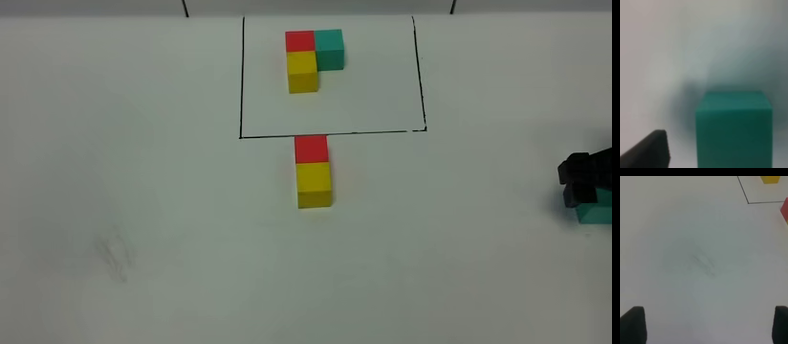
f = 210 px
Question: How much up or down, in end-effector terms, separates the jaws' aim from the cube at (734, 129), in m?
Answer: up: 0.011

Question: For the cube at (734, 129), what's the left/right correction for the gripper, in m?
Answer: left: 0.002

